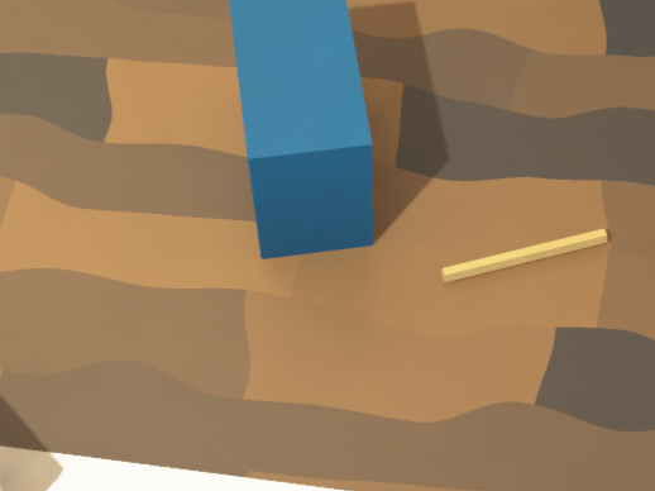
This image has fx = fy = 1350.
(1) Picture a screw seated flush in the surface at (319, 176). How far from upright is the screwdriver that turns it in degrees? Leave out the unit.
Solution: 90
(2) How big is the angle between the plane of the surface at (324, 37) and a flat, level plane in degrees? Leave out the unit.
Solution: 0
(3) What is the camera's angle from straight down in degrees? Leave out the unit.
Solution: 32
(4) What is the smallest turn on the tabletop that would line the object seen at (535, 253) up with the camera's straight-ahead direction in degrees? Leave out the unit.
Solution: 78
